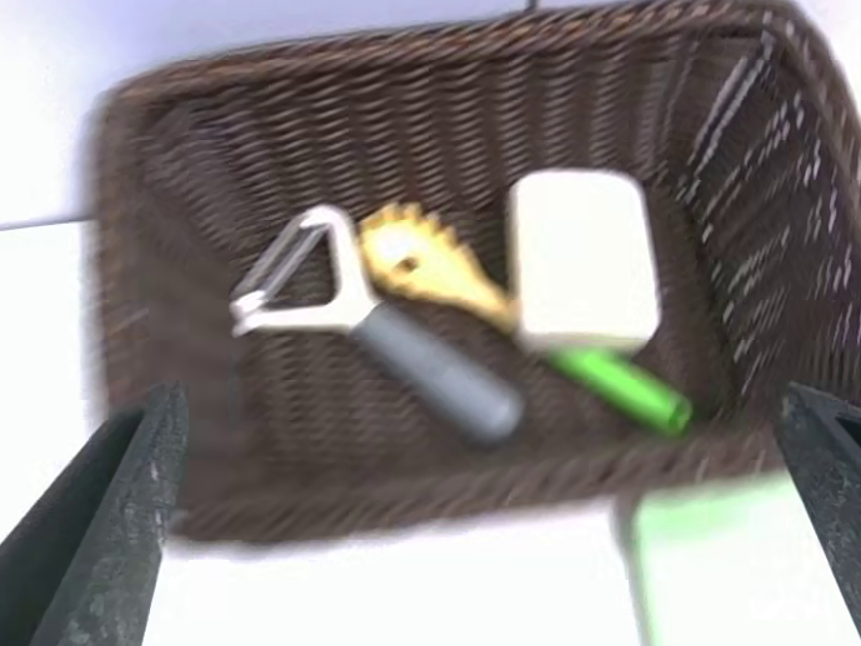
Confirm or deny: the white block is wider than 10 cm.
(A) Yes (B) No
Answer: (B) No
If I drew a straight line from the white block at x=581, y=259 to the peeler at x=366, y=323, how long would it be?
(A) 10.4 cm (B) 5.0 cm (C) 2.4 cm
Answer: (A) 10.4 cm
